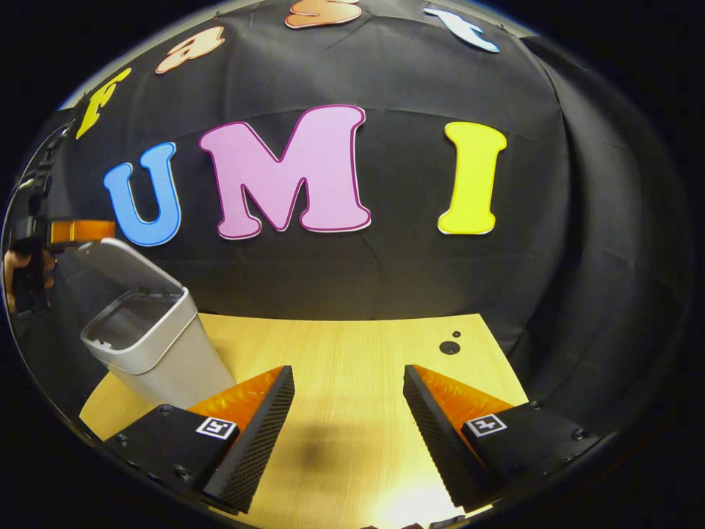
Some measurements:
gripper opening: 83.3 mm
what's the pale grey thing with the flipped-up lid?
It's a small bin with its lid open.
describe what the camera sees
A fisheye view past two black and orange gripper fingers shows a light wooden table with a small open-lidded bin on the left, in front of a black cloth backdrop with colourful cut-out letters on it.
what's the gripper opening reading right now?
The gripper opening reads 83.3 mm.
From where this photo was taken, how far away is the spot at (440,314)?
about 66.8 cm
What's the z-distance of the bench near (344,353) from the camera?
about 56.6 cm
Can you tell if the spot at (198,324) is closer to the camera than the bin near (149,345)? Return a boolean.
false
